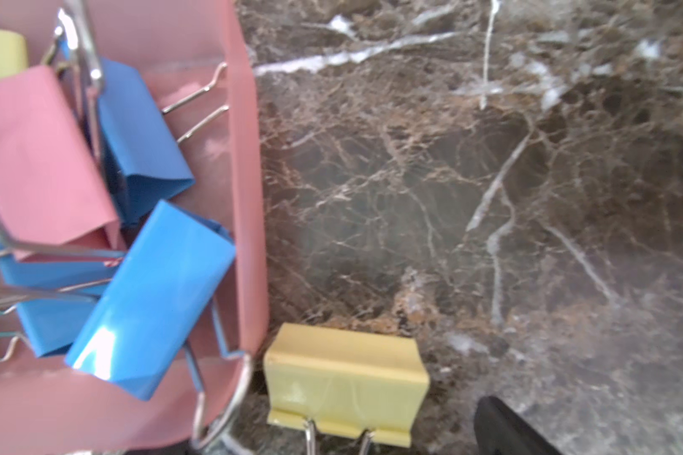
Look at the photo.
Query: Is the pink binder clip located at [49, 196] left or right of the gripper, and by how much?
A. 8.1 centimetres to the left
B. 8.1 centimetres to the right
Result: A
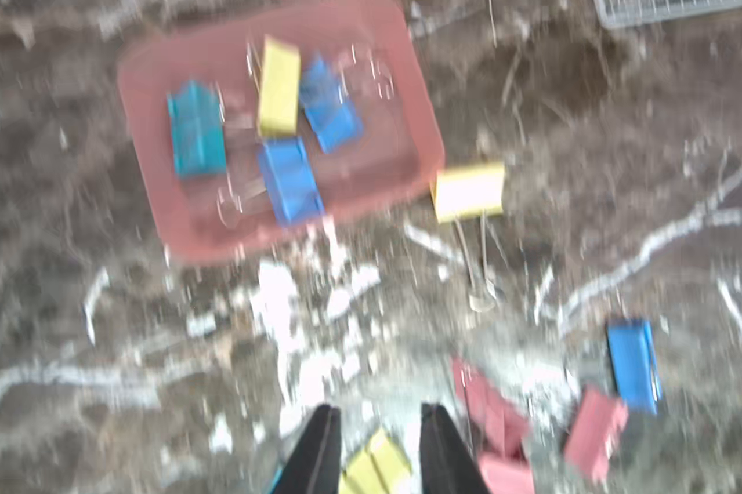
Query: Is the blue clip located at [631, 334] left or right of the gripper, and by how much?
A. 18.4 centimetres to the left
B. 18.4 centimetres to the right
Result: B
